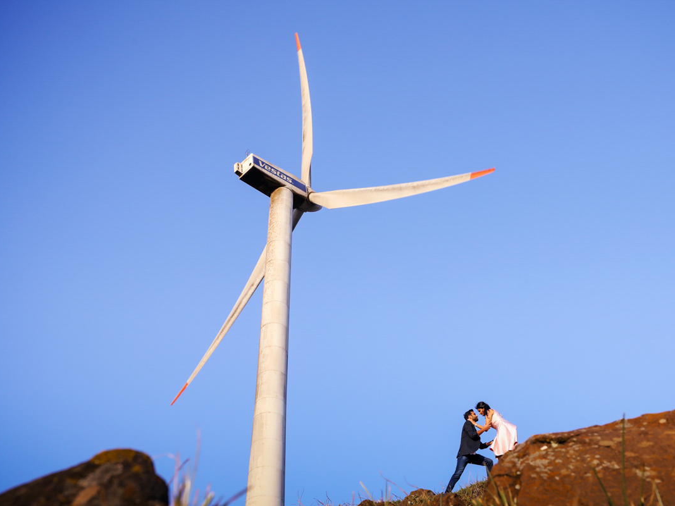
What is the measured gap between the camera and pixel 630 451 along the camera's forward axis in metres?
5.68

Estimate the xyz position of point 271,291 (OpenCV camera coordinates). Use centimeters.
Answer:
(-196, 115, 1512)

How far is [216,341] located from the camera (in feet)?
59.1

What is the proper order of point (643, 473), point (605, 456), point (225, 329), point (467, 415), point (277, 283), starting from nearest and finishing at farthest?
point (643, 473) < point (605, 456) < point (467, 415) < point (277, 283) < point (225, 329)

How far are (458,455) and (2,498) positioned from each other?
10480mm

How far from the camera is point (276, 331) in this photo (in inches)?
567

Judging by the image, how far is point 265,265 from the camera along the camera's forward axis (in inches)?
634

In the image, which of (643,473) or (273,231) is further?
(273,231)

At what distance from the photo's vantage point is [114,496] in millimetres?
3835

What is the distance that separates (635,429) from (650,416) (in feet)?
1.92

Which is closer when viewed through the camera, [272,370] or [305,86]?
[272,370]

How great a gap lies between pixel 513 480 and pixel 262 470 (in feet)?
24.7

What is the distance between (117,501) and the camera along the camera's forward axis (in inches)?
150

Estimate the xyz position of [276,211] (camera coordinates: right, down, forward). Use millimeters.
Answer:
(-2109, -1426, 17581)

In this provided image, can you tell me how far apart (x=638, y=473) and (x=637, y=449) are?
1.74 feet

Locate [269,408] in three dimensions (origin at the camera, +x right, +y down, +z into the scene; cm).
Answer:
(-174, 398, 1305)

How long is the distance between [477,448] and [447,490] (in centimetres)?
131

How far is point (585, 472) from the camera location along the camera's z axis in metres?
5.51

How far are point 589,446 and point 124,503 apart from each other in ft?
17.0

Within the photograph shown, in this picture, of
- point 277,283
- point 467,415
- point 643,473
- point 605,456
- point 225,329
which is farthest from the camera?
point 225,329

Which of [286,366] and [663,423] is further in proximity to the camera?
[286,366]

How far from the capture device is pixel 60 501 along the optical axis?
3.72 metres

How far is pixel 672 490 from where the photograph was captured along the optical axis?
489 centimetres
